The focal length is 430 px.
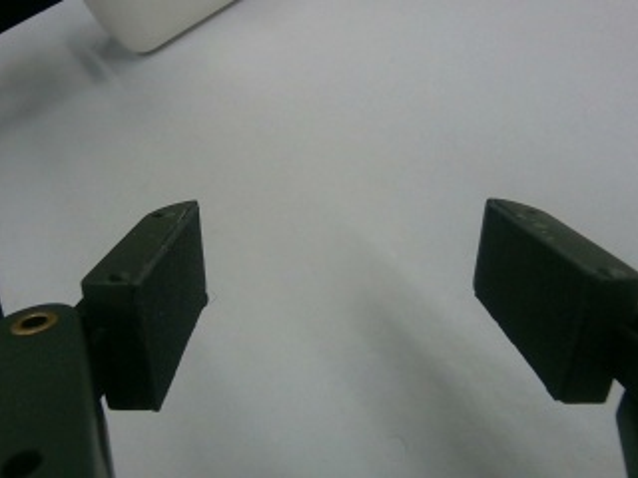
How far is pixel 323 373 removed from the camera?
15.1 cm

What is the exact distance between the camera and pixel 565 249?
78 millimetres

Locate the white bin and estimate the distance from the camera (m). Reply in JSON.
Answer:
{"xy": [148, 22], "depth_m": 0.318}

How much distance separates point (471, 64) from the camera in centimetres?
23.5

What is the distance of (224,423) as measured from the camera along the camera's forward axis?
0.489ft

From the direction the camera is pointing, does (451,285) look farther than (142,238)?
Yes

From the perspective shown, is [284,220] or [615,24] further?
[615,24]

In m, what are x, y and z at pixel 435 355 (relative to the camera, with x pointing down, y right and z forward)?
(0.039, 0.039, 0.146)

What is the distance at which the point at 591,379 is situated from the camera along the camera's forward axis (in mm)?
76

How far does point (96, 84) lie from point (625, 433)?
0.379m

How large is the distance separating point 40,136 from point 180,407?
0.830 ft

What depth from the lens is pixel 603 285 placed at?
0.070m

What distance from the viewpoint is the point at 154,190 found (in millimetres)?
236

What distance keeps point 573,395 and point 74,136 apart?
0.321 meters

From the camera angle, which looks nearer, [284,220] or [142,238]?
[142,238]

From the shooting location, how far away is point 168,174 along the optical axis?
24.2 centimetres

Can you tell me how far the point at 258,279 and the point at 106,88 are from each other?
0.781ft

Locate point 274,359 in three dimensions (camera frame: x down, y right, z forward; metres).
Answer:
(0.044, -0.017, 0.159)
